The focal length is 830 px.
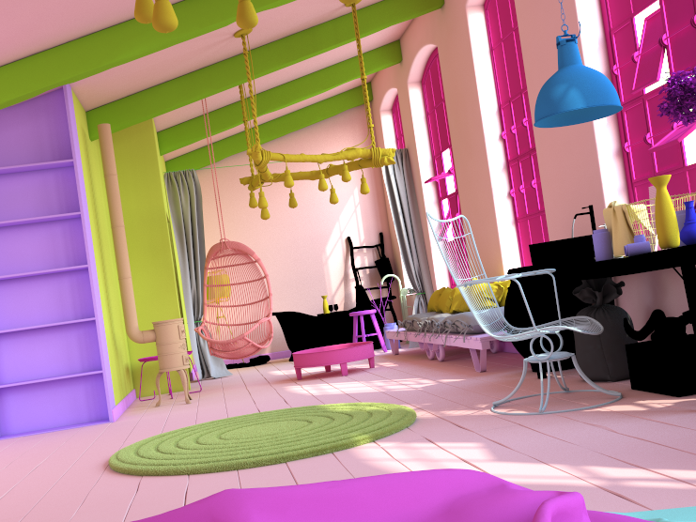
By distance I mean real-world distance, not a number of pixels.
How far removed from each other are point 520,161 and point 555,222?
51.6 inches

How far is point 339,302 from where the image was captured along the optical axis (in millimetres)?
13147

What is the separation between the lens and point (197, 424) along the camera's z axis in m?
5.82

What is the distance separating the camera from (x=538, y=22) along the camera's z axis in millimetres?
7006

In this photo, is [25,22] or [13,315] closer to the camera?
[25,22]

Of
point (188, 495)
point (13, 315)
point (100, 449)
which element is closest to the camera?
point (188, 495)

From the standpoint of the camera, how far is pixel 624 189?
20.7 feet

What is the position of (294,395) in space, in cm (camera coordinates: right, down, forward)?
(-48, 120, 734)

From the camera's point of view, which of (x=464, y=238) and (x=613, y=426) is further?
(x=464, y=238)

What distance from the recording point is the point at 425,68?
36.0ft

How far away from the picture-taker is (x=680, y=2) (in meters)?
5.43

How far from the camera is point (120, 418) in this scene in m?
7.49

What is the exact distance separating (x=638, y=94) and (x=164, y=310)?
5.71m

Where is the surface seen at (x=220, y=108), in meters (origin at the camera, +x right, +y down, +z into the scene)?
(-1.66, -1.97, 10.83)

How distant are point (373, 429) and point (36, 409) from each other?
404cm

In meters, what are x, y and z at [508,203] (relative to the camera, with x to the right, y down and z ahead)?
(1.65, -0.59, 8.61)

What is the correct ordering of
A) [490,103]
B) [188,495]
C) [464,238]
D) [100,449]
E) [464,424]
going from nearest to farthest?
[188,495]
[464,424]
[100,449]
[490,103]
[464,238]

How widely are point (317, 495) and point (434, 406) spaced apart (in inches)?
165

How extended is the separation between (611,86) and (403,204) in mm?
6443

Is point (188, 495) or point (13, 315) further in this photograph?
point (13, 315)

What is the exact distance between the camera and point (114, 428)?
6.77 meters

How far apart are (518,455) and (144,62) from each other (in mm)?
5666

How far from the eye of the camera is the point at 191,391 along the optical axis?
368 inches
